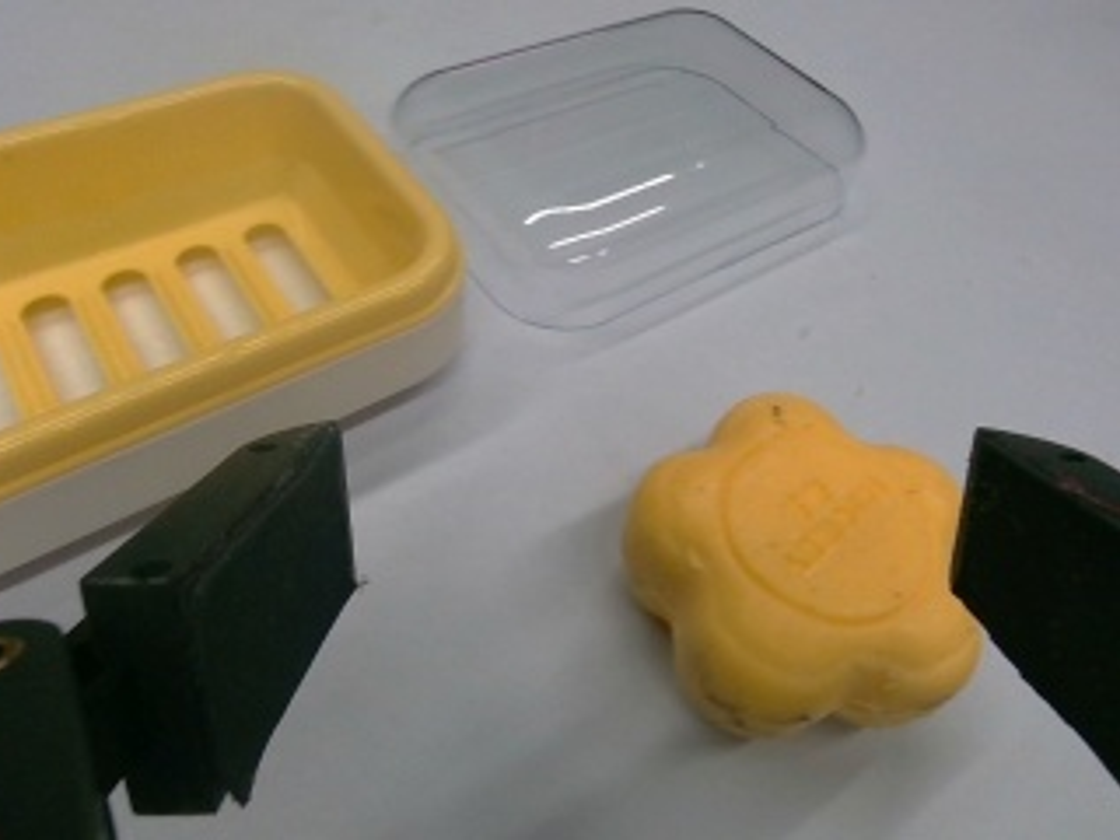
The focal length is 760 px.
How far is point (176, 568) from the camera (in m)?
0.062
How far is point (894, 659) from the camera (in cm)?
12.1
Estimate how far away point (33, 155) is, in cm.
17.0
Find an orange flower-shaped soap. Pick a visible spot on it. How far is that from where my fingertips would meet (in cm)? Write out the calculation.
Where the fingertips would meet: at (642, 471), depth ≈ 11.4 cm
Orange flower-shaped soap: at (792, 519), depth ≈ 13.1 cm
Forward = object depth - fingertip depth = 13.1 - 11.4 = 1.7 cm
Right of the fingertips ≈ 2.7 cm
Down from the fingertips ≈ 1.0 cm
Total distance = sqrt(forward^2 + right^2 + down^2) = sqrt(1.7^2 + 2.7^2 + 1.0^2) = 3.3 cm
